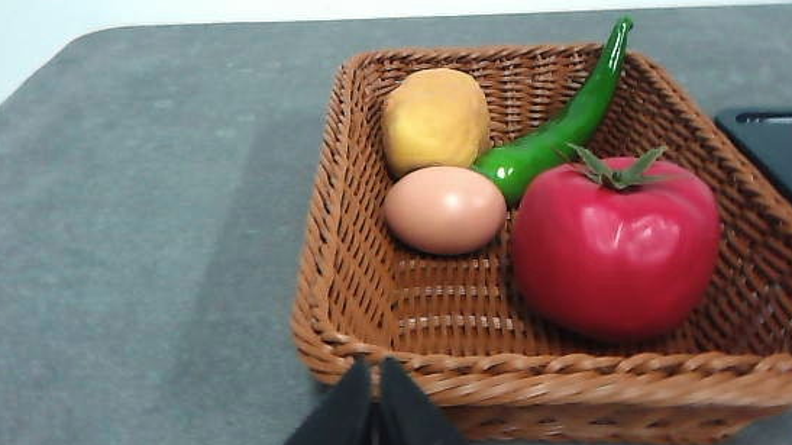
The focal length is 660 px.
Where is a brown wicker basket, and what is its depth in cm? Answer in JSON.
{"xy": [352, 308], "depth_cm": 25.6}
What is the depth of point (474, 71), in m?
0.432
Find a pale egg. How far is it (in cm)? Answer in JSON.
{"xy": [445, 209], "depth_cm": 30.7}
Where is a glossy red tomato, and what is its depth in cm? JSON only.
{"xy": [614, 245], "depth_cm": 23.7}
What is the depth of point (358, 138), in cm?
34.9
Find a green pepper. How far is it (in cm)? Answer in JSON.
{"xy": [561, 131], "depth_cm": 37.7}
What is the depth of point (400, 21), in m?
0.700
